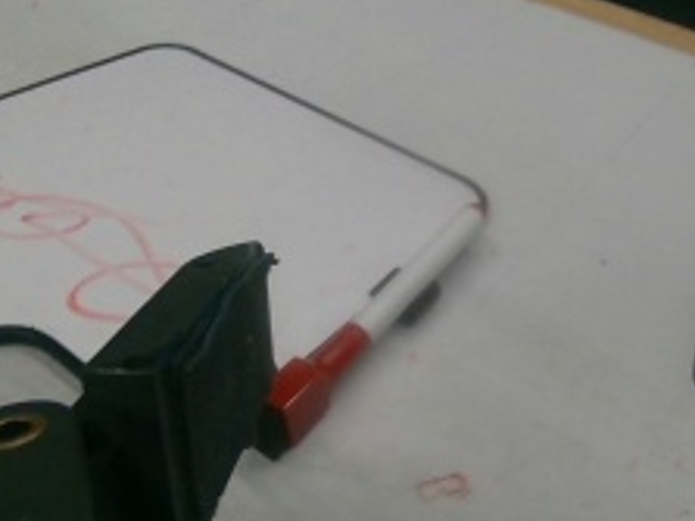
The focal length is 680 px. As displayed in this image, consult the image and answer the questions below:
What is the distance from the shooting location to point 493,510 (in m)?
0.18

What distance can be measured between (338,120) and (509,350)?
0.15 meters

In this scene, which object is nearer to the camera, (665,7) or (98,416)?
(98,416)

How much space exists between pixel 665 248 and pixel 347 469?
6.37 inches

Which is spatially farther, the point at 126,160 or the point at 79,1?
the point at 79,1

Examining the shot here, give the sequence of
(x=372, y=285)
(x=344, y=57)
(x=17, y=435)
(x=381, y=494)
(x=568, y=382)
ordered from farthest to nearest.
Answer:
(x=344, y=57) > (x=372, y=285) > (x=568, y=382) > (x=381, y=494) > (x=17, y=435)

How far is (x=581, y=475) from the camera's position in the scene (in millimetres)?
184

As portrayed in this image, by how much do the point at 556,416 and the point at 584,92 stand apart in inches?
8.73

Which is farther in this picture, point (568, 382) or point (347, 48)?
point (347, 48)

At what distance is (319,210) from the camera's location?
0.27 metres

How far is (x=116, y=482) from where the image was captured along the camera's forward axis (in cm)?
7.2

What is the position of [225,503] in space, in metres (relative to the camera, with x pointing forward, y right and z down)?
(0.178, -0.030, 0.062)

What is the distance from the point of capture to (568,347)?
22.0 centimetres

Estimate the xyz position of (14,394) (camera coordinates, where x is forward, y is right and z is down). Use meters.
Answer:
(0.202, -0.092, 0.038)

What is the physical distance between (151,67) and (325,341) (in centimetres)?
20.4

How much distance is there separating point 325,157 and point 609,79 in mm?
185

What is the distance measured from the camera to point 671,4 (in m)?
1.64

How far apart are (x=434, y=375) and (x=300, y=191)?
0.327 ft

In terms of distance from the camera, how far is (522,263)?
9.88 inches

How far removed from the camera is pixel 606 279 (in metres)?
0.25

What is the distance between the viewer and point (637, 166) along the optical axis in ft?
1.00

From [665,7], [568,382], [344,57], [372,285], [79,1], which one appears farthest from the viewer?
[665,7]

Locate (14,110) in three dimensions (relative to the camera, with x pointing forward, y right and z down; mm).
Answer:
(308, -140, -64)
